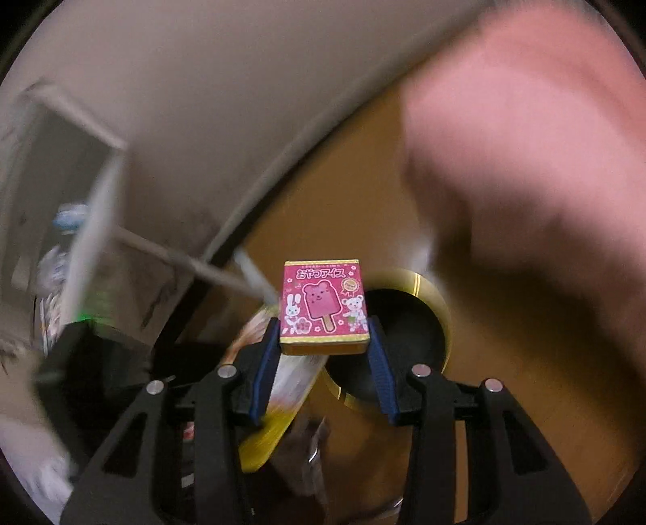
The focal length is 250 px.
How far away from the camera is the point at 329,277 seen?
14.8 cm

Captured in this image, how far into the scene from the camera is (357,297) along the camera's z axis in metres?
0.140

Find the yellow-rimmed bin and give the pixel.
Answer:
(410, 330)

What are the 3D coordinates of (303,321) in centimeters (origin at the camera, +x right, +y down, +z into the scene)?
(-1.1, 2.9, 12.6)

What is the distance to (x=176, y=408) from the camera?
0.066 meters

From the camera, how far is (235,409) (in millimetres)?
68

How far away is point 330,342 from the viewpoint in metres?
0.120

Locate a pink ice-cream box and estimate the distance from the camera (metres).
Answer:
(323,307), 0.134 metres

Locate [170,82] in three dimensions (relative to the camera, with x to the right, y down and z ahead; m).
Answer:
(-0.430, -0.504, 0.441)

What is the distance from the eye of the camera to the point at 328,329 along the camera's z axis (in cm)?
12.4

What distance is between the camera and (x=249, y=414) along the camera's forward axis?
0.067 m

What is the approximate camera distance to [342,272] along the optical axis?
152 millimetres
